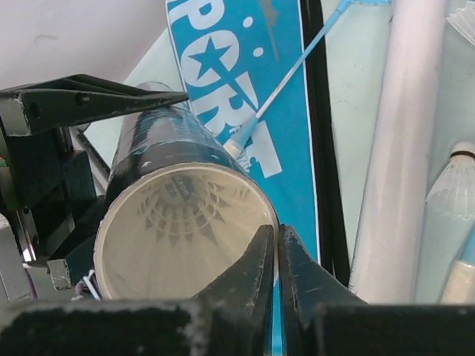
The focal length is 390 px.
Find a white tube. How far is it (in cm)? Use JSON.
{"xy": [400, 127], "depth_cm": 41.4}
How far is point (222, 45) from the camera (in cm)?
60.5
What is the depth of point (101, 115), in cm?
23.4
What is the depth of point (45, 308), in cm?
3.4
